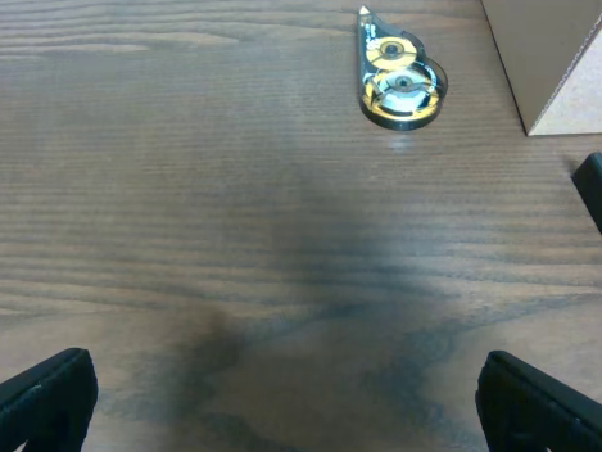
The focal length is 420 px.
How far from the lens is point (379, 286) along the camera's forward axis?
0.187 metres

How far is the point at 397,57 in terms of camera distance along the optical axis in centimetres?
23.4

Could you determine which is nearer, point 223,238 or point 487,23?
point 223,238

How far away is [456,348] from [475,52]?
18.1 cm

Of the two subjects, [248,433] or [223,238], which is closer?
[248,433]

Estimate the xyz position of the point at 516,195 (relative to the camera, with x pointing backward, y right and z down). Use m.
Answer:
(-0.207, 0.105, -0.015)

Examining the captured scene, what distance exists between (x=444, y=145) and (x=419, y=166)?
2.0 cm

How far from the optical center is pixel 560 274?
18.7 cm

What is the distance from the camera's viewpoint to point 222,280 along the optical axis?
7.56 inches

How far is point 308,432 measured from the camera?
0.161 meters

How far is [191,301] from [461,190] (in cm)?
14.0

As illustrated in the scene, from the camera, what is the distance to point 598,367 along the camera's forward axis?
0.168m

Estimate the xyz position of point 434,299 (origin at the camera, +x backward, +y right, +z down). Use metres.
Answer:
(-0.183, 0.058, 0.032)

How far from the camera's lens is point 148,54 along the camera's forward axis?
270 mm

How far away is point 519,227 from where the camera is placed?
0.650 ft

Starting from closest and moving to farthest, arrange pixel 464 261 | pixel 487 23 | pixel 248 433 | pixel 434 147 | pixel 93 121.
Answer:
1. pixel 248 433
2. pixel 464 261
3. pixel 434 147
4. pixel 93 121
5. pixel 487 23

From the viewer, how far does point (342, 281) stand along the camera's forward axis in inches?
7.45

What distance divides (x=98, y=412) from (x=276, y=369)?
75 mm

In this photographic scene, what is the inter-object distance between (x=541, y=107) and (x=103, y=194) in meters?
0.227

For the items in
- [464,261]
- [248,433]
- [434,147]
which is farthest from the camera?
[434,147]

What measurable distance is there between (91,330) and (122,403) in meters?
0.037

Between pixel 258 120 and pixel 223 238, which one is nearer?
pixel 223 238

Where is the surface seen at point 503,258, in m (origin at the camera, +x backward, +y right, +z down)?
(-0.191, 0.091, 0.015)
